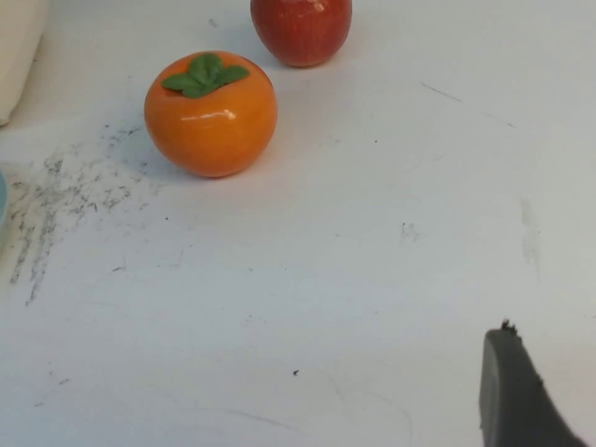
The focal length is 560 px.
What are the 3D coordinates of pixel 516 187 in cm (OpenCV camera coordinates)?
(13.1, -2.2, 33.0)

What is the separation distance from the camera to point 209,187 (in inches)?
14.60

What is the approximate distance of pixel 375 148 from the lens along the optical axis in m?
0.379

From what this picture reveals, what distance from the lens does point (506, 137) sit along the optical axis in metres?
0.367

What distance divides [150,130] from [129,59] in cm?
20.4

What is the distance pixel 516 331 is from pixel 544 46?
29.2 cm

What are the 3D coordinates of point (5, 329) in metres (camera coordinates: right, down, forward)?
(-0.151, 0.055, 0.306)

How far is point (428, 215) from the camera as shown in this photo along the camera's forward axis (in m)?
0.322

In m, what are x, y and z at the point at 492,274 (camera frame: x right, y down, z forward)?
(0.100, 0.026, 0.283)

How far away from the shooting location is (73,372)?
279 mm

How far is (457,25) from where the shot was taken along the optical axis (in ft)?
1.639

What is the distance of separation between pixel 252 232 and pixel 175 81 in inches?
4.29

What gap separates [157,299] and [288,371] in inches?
3.46

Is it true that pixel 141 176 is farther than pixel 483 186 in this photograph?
Yes

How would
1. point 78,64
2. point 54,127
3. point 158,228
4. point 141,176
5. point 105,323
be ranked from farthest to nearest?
1. point 78,64
2. point 54,127
3. point 141,176
4. point 158,228
5. point 105,323

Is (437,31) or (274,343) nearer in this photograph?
(274,343)

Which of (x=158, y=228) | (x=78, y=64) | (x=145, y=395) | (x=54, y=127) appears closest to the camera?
(x=145, y=395)

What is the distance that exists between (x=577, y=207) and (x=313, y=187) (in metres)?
0.156

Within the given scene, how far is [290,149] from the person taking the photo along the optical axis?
1.285ft

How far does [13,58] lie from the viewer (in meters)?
0.452

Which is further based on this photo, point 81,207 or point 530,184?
point 81,207

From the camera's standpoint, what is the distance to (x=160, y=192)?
14.74 inches

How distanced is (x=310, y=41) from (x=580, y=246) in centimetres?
26.0
